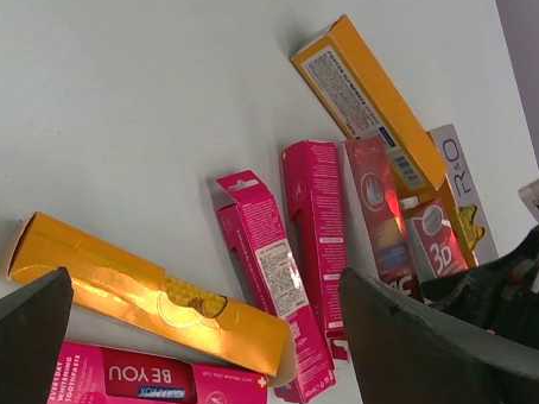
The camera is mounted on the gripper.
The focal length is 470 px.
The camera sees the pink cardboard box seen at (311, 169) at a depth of 38 cm.
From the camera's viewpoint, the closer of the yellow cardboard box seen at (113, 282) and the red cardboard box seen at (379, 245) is the yellow cardboard box.
